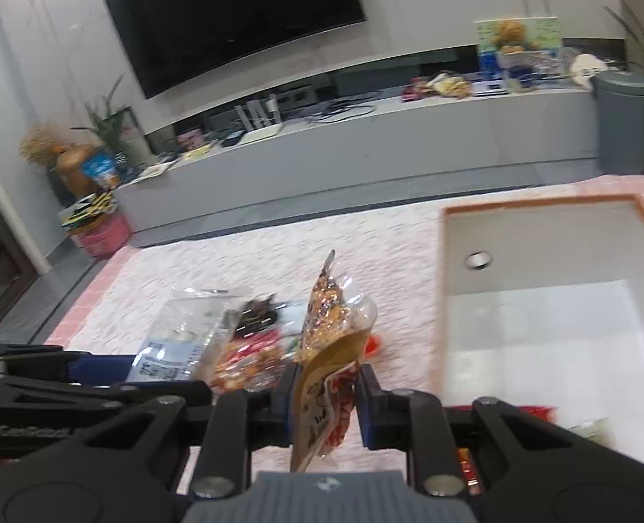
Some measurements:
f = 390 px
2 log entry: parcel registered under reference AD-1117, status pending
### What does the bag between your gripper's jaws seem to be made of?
Clear and printed plastic

### What's the camera depth reading for the grey bin at [625, 121], in cm?
~99 centimeters

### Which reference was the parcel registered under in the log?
AD-1117

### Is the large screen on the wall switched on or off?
The screen looks switched off, as it is plain black.

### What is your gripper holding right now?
It is holding a partly clear plastic packet with small orange-brown pieces inside.

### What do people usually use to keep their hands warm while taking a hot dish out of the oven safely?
Oven gloves

